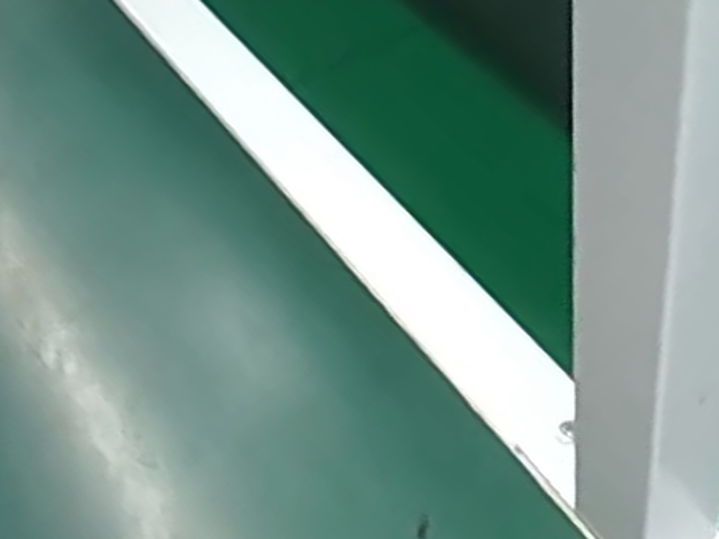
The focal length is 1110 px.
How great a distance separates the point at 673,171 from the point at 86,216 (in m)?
0.402

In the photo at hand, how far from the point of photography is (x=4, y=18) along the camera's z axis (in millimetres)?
717

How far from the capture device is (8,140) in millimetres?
642

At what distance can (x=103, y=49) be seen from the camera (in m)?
0.663

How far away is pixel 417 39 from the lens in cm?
64.2

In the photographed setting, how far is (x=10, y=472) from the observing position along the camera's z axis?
1.544ft

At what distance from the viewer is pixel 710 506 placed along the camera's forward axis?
0.382m

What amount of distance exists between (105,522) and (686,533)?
0.225 m

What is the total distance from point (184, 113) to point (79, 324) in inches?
5.77

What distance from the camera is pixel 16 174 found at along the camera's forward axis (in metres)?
0.617

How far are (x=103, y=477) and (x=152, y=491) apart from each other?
2.2 centimetres

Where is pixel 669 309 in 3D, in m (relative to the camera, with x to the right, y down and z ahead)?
(0.082, 0.011, 0.288)

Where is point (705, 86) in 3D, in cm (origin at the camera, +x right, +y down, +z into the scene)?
(7.5, -4.0, 23.6)

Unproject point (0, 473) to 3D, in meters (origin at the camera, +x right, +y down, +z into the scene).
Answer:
(-0.145, 0.083, 0.471)

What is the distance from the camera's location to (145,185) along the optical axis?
0.595 m

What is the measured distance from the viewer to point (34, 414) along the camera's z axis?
0.492m
